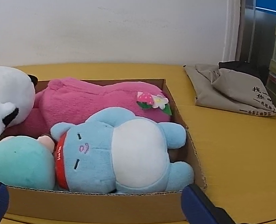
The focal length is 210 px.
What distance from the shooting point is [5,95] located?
30.1 centimetres

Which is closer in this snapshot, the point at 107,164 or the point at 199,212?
the point at 199,212

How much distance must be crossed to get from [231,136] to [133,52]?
60.4 centimetres

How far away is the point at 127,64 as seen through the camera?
36.82 inches

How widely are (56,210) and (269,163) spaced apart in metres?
0.460

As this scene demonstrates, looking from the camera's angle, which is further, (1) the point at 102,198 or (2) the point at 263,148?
(2) the point at 263,148

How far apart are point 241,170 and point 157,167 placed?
0.771 feet

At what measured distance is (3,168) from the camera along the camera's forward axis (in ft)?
0.739

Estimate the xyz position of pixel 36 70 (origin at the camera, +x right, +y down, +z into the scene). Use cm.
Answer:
(-44.7, -19.4, 83.9)

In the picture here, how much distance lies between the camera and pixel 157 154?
10.95 inches

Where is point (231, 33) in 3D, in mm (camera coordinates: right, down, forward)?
(478, -384, 896)

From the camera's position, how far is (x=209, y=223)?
3.26 inches

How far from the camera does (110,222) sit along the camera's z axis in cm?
27.0

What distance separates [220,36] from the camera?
0.911 m

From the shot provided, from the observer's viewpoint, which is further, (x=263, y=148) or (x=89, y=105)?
(x=263, y=148)

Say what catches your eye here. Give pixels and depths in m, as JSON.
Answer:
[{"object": "red collar", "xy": [61, 163], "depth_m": 0.267}, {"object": "pink plush", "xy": [93, 99], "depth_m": 0.395}, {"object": "grey cloth bag", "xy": [227, 91], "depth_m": 0.626}, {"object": "shallow cardboard box", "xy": [93, 206], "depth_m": 0.239}]

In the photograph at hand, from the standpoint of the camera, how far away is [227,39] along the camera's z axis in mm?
917

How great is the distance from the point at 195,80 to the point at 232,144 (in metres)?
0.314
